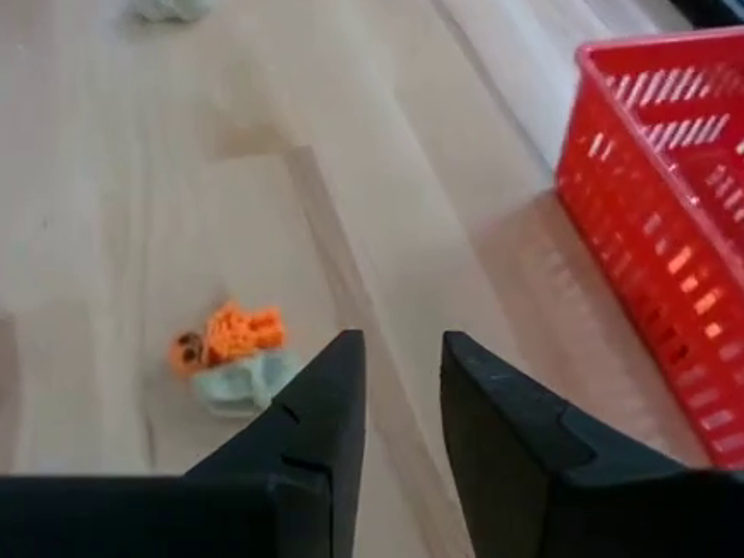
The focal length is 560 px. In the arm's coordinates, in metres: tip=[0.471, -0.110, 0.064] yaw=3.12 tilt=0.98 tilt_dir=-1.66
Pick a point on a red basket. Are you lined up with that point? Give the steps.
Red basket: at (738, 143)
Spot straight below the gripper: (374, 459)
Offset right in the picture ≈ 0.157 m
Offset up in the picture ≈ 0.133 m
Picture right, in the arm's axes = (cos(yaw), sin(yaw)) = (cos(3.12), sin(3.12)) = (-1.000, 0.022)
Picture up, in the arm's axes = (-sin(yaw), cos(yaw)) = (-0.022, -1.000)
Move = offset right × picture right + offset up × picture up = 0.157 × (-1.000, 0.022) + 0.133 × (-0.022, -1.000) = (-0.160, -0.130) m
New position = tip + move = (0.471, -0.110) + (-0.160, -0.130) = (0.311, -0.240) m
Distance to move = √((-0.160)² + (-0.130)²) = 0.206 m
Lined up (within 0.02 m)? 0.206 ≥ 0.02, so no
